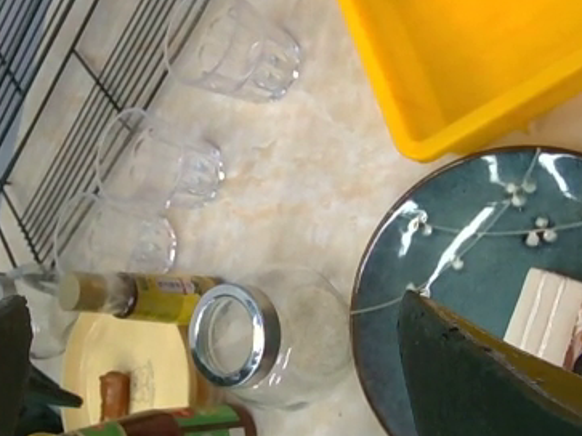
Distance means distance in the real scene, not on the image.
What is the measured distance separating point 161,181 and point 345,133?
0.721 ft

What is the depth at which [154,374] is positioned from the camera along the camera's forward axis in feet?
1.927

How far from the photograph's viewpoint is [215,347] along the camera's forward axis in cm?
41.8

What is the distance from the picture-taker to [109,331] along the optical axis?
24.96 inches

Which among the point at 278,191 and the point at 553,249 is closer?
the point at 553,249

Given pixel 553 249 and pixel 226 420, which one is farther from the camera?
pixel 226 420

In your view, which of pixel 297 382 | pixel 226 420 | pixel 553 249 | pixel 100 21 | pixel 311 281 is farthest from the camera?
pixel 100 21

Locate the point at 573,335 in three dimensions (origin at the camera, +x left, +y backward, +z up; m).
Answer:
(-0.150, -0.349, -0.063)

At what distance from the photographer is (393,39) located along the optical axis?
0.453m

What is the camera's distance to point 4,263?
819mm

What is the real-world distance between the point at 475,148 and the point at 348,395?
7.76 inches

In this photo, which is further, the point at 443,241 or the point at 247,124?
the point at 247,124

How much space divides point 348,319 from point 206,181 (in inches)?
8.18

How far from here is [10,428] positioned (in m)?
0.127

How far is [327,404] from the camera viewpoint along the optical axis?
0.475 metres

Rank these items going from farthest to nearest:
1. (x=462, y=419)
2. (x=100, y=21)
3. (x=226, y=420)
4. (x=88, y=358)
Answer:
(x=100, y=21)
(x=88, y=358)
(x=226, y=420)
(x=462, y=419)

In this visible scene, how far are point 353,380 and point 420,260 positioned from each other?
4.12 inches

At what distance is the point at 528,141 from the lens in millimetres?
413

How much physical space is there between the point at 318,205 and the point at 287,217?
3.2cm

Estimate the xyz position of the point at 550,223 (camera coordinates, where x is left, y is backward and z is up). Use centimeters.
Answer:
(-15.4, -38.8, -0.3)

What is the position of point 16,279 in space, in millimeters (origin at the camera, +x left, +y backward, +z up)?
(297, -655, -67)

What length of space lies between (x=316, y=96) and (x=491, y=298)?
0.219 metres

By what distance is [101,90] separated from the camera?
709 millimetres
